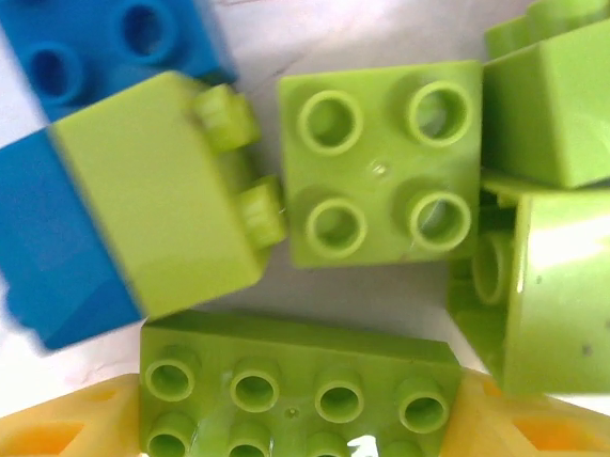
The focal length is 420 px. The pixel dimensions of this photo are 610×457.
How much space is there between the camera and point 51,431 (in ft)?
0.221

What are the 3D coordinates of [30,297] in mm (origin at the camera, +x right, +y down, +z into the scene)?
(-42, 11, 62)

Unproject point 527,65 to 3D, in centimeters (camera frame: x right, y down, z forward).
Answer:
(2.9, -2.2, 5.7)

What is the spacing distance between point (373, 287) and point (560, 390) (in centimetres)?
4.0

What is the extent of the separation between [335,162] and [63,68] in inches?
1.80

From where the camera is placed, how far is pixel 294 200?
0.068 m

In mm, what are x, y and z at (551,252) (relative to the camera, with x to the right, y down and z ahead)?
(34, 3, 59)

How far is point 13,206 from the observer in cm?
5.9

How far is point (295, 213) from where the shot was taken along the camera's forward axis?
6.9cm

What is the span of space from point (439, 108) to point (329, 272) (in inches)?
1.67

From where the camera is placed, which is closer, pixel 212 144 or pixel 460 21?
pixel 212 144

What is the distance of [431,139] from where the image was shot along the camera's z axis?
0.206 feet

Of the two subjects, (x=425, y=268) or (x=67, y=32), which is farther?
(x=425, y=268)

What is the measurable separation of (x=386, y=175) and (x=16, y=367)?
0.337 feet

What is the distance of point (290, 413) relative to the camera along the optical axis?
0.085 m

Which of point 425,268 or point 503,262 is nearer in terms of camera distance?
point 503,262

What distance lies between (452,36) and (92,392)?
0.318ft

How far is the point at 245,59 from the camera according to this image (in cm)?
8.3

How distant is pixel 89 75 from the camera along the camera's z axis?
6.5cm

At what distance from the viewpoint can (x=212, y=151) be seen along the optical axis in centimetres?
6.0

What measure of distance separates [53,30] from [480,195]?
0.244 ft
